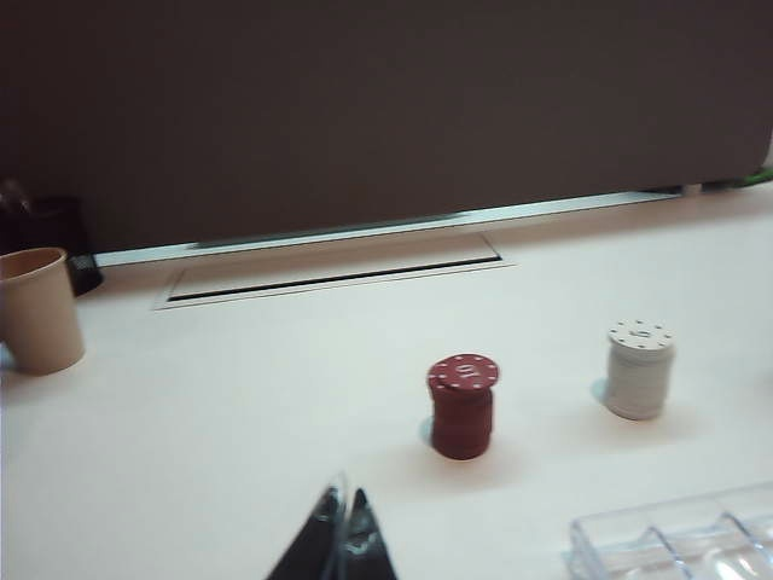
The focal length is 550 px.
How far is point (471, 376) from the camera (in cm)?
33.1
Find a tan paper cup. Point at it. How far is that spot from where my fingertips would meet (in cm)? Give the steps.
Where the fingertips would meet: at (343, 511), depth ≈ 9.5 cm
Tan paper cup: at (39, 320), depth ≈ 45.6 cm
Ahead = object depth - fingertip depth = 45.6 - 9.5 = 36.1 cm
Right of the fingertips ≈ -28.7 cm
Down from the fingertips ≈ -1.4 cm
Distance = √(ahead² + right² + down²) = √(36.1² + (-28.7)² + (-1.4)²) = 46.1 cm
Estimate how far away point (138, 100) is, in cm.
61.4
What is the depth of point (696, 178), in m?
0.754
